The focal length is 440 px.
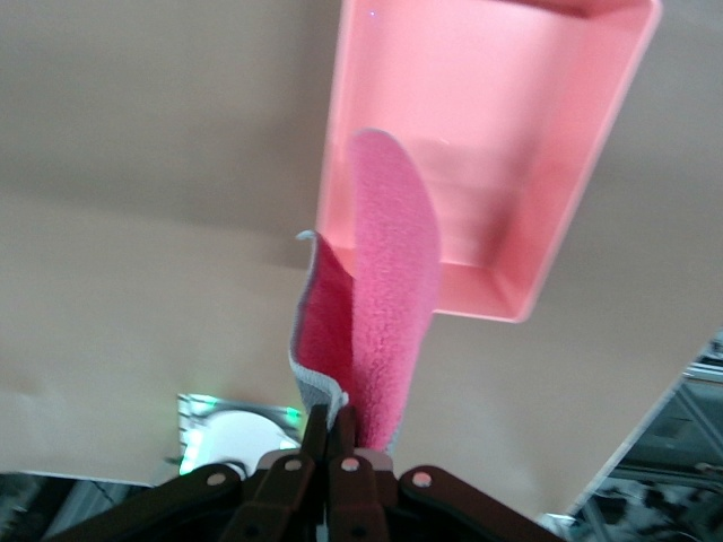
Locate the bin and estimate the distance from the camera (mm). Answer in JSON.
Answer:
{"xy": [541, 168], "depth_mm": 481}

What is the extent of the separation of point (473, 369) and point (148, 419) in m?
0.542

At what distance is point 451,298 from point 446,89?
22.8 cm

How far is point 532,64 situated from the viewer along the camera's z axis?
17.51 inches

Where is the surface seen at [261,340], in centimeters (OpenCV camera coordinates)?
(-15.0, 9.8, 63.7)

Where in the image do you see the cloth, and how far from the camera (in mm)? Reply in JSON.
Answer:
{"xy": [390, 294], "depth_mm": 170}

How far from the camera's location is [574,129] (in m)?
0.424

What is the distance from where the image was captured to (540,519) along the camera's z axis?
0.881 metres

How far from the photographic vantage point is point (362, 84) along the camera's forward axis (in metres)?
0.456

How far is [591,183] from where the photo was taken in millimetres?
510

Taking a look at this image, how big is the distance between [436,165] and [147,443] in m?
0.679

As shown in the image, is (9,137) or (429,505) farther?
(9,137)

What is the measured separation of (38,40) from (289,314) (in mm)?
407

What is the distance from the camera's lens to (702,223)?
0.534 meters

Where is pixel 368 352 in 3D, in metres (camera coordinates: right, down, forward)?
(0.002, 0.030, 0.164)

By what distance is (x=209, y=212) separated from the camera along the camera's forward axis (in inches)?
20.98

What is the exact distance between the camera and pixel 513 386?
0.684 meters

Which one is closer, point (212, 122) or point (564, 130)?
point (564, 130)

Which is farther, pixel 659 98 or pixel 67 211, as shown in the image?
pixel 67 211
